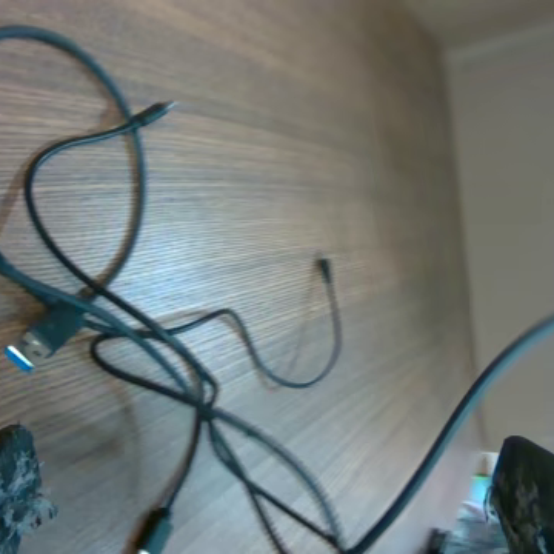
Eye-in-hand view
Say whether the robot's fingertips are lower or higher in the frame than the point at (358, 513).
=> In the frame, the robot's fingertips appear higher than the point at (358, 513).
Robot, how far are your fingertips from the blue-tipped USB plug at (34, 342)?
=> 13.6 cm in a straight line.
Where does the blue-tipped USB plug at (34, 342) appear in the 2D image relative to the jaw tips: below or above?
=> The blue-tipped USB plug at (34, 342) appears above the jaw tips in the 2D image.
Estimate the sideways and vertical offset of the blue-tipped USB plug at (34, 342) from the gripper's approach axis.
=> You'd move 9.3 cm to the left and 3.6 cm down.
